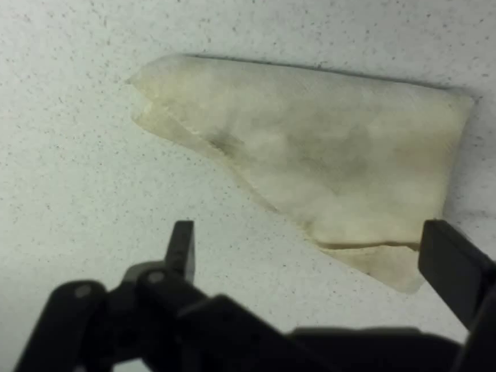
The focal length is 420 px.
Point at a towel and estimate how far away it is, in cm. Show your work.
Location: (325, 146)
Edges: (141, 106), (446, 194)
Size in pixels = √((446 - 141)² + (194 - 106)²) = 317 px
Actual size ≈ 22.1 cm
Distance = focal length × actual size / size in pixels = 420 × 22.1 / 317 = 29.3 cm
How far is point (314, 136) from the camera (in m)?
0.28
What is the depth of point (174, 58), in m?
0.27
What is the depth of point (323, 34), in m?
0.25
